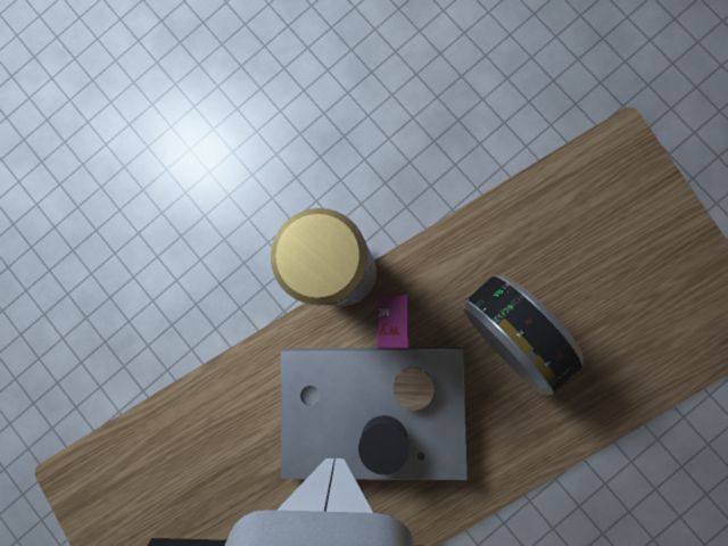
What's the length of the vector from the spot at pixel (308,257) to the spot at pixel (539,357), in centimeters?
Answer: about 15 centimetres
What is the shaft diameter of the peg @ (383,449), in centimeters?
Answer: about 3 centimetres
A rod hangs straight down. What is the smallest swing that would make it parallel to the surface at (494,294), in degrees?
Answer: about 33°
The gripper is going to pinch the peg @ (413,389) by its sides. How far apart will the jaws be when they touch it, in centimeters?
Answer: about 3 centimetres
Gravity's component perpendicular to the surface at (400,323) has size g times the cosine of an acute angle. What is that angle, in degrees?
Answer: about 1°
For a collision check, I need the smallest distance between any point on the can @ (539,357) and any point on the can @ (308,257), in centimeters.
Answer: about 7 centimetres
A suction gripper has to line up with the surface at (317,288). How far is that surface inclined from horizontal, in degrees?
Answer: about 0°
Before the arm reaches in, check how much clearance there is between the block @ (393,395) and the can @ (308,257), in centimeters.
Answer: about 3 centimetres
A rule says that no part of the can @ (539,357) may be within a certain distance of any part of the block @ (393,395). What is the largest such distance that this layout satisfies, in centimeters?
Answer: about 2 centimetres
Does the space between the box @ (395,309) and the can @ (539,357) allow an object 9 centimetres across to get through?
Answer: no
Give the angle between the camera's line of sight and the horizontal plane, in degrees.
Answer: about 85°
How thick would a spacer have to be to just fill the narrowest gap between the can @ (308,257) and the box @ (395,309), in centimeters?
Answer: about 1 centimetre
